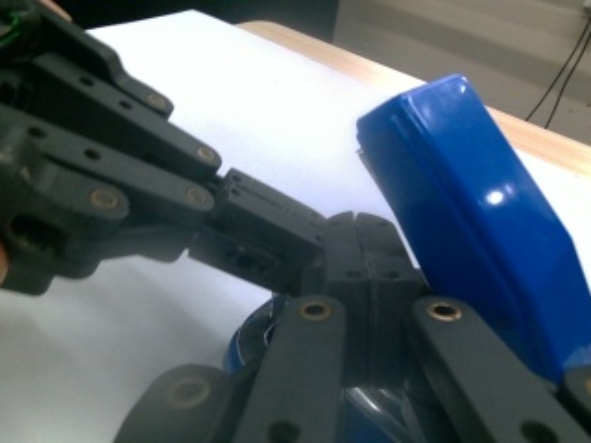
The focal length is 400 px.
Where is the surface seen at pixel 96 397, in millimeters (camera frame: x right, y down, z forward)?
(-62, 56, 129)

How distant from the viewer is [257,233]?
0.359 ft

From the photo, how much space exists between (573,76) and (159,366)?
4.394 feet

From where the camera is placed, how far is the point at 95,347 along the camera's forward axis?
142 millimetres

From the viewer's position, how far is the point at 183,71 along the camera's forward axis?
31.6 centimetres

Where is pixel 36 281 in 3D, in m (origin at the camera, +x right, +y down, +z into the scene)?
(-0.065, 0.015, 0.103)

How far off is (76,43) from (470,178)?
0.10 m

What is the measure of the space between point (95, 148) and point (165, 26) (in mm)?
352

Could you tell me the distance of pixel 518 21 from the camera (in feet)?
3.60

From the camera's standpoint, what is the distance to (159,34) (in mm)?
374

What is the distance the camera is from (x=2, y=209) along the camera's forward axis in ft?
0.25

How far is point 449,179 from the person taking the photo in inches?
2.69

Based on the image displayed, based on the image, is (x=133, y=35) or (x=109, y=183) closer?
(x=109, y=183)

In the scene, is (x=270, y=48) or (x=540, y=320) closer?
(x=540, y=320)

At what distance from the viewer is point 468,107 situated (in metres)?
0.07

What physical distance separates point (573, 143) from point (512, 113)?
104.4cm

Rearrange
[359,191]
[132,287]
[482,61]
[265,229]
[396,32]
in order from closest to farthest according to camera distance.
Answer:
[265,229] < [132,287] < [359,191] < [482,61] < [396,32]

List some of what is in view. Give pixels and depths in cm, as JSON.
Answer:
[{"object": "blue lid", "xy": [484, 222], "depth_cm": 6.7}]
